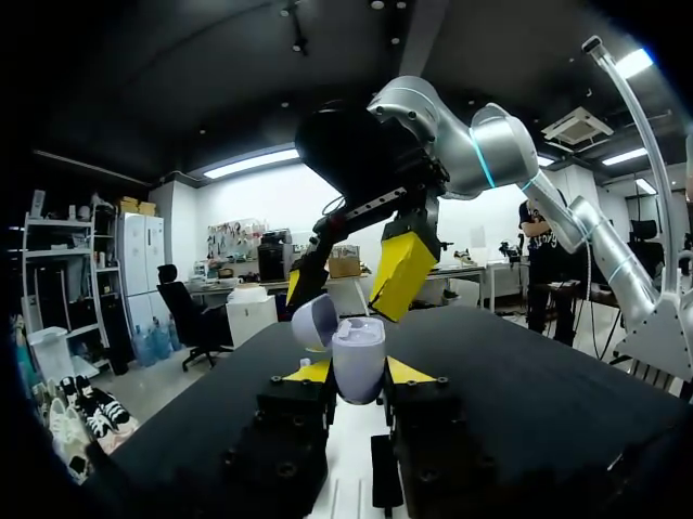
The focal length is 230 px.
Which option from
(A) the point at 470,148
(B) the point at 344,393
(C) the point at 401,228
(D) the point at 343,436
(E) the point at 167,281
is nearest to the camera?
(B) the point at 344,393

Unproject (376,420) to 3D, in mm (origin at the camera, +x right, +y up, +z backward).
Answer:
(31, -181, -209)

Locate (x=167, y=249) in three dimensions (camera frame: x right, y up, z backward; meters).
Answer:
(-2.803, 0.200, -2.769)

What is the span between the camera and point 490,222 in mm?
2997

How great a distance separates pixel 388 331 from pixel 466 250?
7.503 feet

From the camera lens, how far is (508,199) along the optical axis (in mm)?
2986

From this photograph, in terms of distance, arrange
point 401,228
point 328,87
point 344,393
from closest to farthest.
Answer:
point 344,393 → point 401,228 → point 328,87

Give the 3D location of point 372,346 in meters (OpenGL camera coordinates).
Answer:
(0.011, -0.037, -0.093)

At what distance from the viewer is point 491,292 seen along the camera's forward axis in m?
2.555

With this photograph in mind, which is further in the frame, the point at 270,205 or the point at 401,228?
the point at 270,205

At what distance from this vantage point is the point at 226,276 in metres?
3.193

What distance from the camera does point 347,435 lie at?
18.9 centimetres

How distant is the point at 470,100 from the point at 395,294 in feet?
12.976

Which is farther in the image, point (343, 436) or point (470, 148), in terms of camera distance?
point (470, 148)

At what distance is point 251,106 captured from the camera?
2.588 meters

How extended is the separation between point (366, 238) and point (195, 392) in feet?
9.698

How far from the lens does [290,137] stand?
9.170ft

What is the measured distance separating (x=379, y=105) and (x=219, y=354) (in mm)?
2798

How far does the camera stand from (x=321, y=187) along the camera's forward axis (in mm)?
3249

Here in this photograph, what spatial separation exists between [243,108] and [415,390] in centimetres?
375.8

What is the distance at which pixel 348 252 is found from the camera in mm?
2544

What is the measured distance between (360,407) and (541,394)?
24.5 centimetres

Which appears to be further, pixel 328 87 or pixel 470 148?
pixel 328 87
